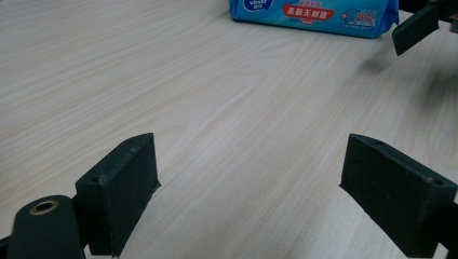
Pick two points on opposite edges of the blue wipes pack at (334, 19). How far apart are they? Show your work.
True size ≈ 20.0 cm
Opposite edges: (234, 19), (398, 19)
Apparent size = 398 − 234 = 164 px
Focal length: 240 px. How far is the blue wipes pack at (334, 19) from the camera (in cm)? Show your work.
Distance from the camera = focal length × true size ÷ apparent size = 240 × 20.0 ÷ 164 = 29.3 cm
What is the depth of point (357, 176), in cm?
9.1
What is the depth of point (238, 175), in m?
0.153
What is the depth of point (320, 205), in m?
0.141
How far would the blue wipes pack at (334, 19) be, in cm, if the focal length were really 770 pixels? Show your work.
Distance from the camera = focal length × true size ÷ apparent size = 770 × 20.0 ÷ 164 = 93.9 cm
